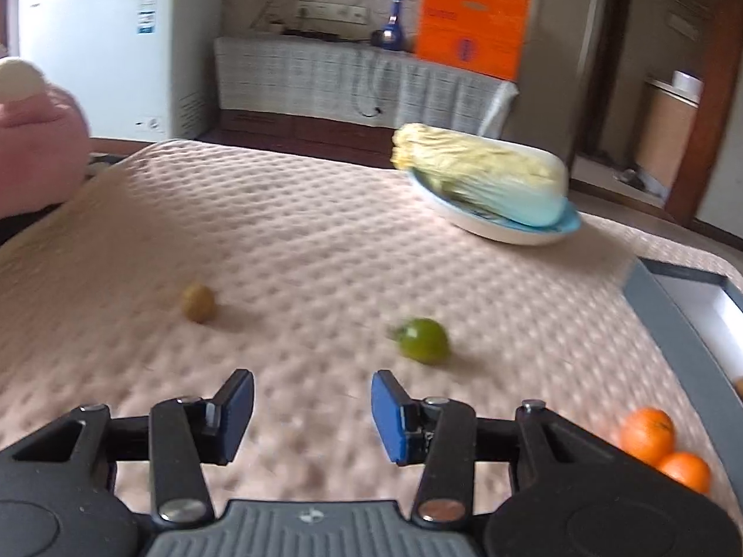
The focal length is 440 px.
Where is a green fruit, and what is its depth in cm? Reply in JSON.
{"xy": [424, 340], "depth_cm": 25.6}
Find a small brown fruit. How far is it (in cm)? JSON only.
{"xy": [199, 304], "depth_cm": 27.1}
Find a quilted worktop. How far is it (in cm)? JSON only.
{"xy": [291, 239], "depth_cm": 37.2}
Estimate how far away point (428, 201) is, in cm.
41.9
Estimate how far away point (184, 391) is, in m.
0.228
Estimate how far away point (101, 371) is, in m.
0.228
